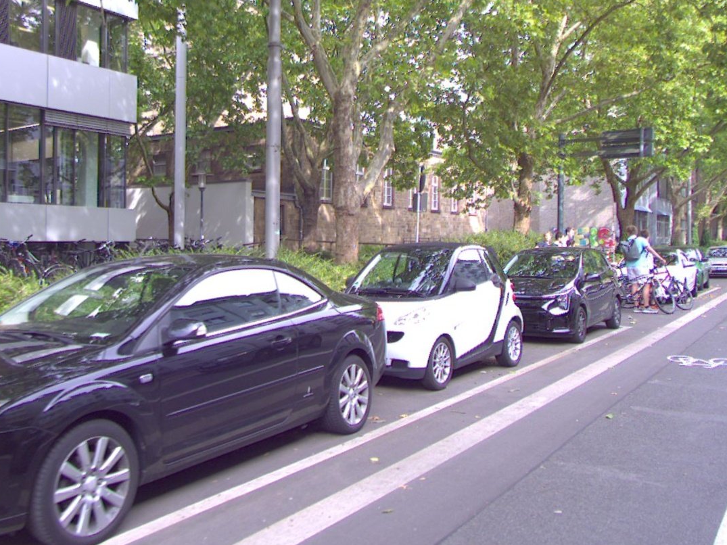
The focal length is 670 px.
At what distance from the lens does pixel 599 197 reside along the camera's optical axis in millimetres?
55589

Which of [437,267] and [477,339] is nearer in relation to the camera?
[477,339]

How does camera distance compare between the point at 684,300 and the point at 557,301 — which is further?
the point at 684,300

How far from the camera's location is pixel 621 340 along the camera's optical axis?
11254 millimetres

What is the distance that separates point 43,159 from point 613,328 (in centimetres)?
1750

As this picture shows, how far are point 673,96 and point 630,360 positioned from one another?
75.2 ft

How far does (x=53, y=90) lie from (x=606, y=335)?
1792 cm

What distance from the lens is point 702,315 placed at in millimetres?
15095

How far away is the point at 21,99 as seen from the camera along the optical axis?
776 inches

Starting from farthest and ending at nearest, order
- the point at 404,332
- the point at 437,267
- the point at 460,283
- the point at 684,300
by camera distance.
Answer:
1. the point at 684,300
2. the point at 437,267
3. the point at 460,283
4. the point at 404,332

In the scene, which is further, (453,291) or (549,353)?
(549,353)

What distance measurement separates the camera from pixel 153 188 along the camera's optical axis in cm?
3605

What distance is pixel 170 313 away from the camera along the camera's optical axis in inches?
154

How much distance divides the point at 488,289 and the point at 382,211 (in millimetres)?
36339

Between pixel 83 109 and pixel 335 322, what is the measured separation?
64.5ft

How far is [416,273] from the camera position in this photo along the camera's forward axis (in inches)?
363

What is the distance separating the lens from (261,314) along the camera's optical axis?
14.9 feet

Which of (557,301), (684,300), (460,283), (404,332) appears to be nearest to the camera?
(404,332)

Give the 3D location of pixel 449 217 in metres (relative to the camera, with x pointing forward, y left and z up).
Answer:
(53.10, -6.41, 4.15)

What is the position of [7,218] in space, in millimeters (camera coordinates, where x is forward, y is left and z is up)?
(19488, 11053, 1578)

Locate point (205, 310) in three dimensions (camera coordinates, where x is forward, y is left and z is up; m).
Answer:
(5.89, 1.41, -0.32)

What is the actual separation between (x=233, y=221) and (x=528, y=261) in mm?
22152

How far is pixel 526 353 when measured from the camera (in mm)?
9845
